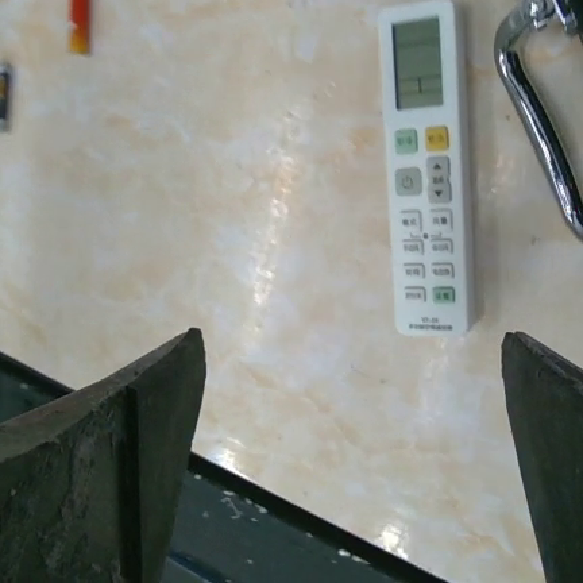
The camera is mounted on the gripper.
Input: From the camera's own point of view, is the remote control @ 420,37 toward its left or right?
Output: right
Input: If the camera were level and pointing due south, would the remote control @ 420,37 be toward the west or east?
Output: west
